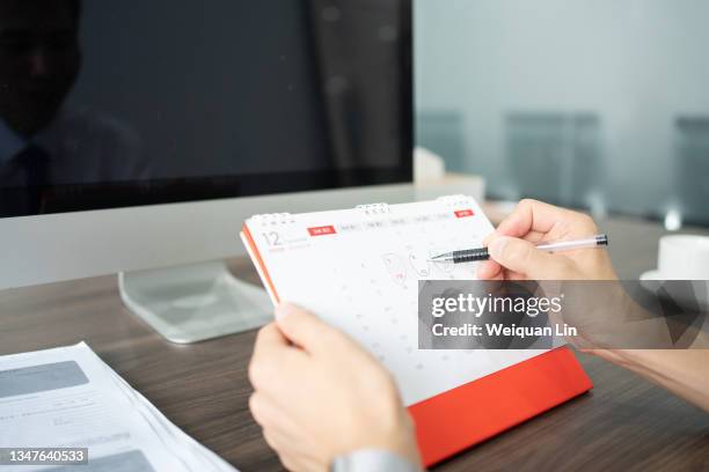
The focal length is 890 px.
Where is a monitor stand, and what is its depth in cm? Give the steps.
Position in the image: (195, 301)
Endpoints: (121, 293), (272, 310)
Apparent size = √((272 − 121)² + (310 − 293)²) = 152 px
True size ≈ 16.1 cm
Distance = focal length × true size / apparent size = 890 × 16.1 / 152 = 94.3 cm
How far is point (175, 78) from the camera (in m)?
0.835
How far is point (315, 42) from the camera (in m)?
0.923
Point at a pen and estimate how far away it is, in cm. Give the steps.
Position in the image: (542, 246)
Endpoints: (431, 260), (607, 240)
Apparent size = √((607 − 431)² + (260 − 240)²) = 177 px
True size ≈ 14.2 cm
Distance = focal length × true size / apparent size = 890 × 14.2 / 177 = 71.4 cm
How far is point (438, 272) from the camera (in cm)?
70.1
